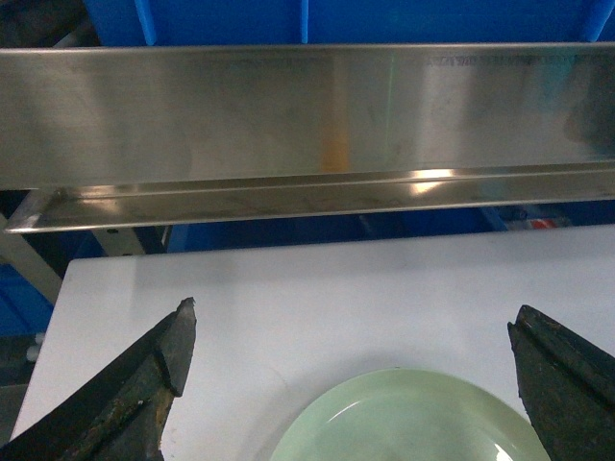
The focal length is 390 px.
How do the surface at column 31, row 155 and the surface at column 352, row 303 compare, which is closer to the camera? That's the surface at column 31, row 155.
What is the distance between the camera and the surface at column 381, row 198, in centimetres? Estimated at 23.9 cm.
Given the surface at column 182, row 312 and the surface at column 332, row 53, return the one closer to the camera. the surface at column 182, row 312
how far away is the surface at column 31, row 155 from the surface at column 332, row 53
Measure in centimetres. ~15.7 cm
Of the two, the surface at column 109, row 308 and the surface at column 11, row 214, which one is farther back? Looks like the surface at column 109, row 308.
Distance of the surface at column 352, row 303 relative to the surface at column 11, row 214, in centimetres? About 23.4 cm.
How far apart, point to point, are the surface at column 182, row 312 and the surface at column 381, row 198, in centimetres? Somewhere around 16.9 cm.
